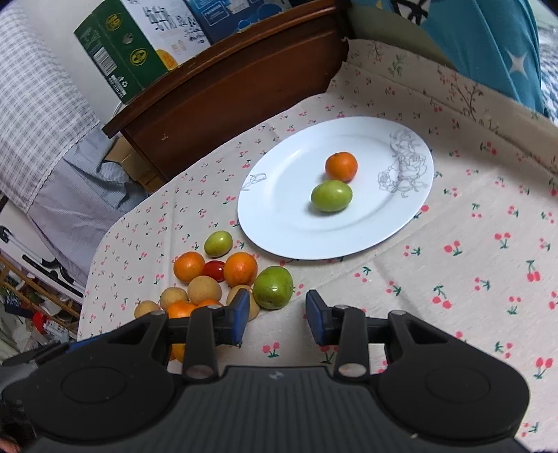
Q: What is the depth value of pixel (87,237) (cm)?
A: Roughly 60.0 cm
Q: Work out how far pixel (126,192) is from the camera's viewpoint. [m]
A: Roughly 0.644 m
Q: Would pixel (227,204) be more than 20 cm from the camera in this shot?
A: Yes
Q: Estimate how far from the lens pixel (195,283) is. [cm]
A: Roughly 22.3 cm
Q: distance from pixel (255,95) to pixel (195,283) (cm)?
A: Roughly 34.2 cm
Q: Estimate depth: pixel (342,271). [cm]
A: Roughly 19.1 cm
